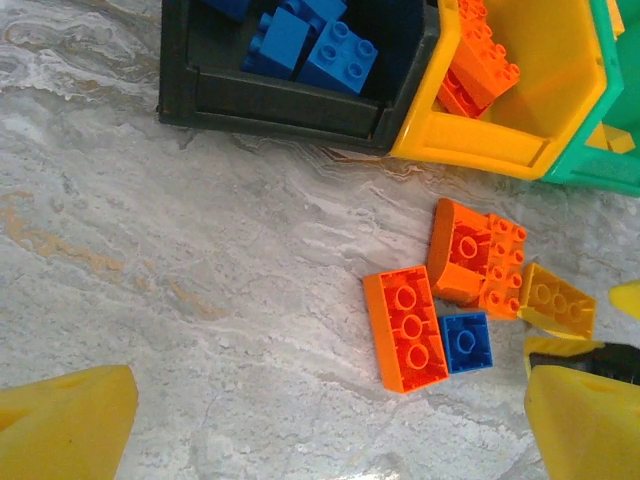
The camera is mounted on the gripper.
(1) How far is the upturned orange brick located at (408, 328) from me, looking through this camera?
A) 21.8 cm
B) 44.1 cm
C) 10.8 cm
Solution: A
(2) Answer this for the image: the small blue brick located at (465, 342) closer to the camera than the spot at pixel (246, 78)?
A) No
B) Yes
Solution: A
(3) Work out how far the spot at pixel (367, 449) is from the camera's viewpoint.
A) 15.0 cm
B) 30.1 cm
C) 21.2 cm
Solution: C
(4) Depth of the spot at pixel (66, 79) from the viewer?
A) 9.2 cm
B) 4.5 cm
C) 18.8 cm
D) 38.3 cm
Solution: C
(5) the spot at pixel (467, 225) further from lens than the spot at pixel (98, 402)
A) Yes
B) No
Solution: A
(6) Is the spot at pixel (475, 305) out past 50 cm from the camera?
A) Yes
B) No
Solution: B
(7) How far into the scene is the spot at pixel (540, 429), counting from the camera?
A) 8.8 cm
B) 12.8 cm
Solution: A
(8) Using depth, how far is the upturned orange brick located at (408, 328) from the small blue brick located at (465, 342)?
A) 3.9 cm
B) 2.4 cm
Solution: A
